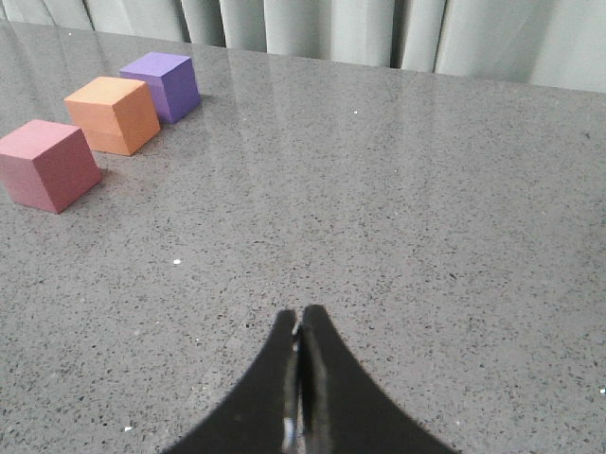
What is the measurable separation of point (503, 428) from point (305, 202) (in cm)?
23.5

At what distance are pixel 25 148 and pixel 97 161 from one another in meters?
0.09

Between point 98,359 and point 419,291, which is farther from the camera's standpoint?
point 419,291

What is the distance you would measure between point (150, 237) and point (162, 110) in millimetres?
209

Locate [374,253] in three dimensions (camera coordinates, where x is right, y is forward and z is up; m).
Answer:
(0.058, 0.366, -0.030)

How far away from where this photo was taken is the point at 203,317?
328 mm

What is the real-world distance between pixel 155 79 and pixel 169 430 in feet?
1.26

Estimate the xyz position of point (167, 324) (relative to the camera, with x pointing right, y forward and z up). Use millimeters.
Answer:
(-92, 325, -76)

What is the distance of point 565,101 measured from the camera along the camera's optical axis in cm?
53.6

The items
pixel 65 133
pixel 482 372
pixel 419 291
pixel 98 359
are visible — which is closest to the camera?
pixel 482 372

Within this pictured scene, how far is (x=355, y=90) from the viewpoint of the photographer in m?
0.60

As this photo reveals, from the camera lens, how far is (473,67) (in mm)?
607

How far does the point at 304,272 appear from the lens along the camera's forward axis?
0.35 metres

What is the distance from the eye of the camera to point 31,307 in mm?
345

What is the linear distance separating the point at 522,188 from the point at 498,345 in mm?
178

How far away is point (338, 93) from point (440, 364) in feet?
1.29

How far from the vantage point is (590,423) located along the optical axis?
256mm

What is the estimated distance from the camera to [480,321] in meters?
0.31

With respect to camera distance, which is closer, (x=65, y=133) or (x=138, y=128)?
(x=65, y=133)

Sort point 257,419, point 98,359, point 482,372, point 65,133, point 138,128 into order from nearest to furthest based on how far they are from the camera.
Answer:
point 257,419
point 482,372
point 98,359
point 65,133
point 138,128

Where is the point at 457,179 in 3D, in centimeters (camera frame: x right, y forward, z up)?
(14.7, 43.7, 3.4)

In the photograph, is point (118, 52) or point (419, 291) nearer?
point (419, 291)

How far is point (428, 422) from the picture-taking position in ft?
0.86
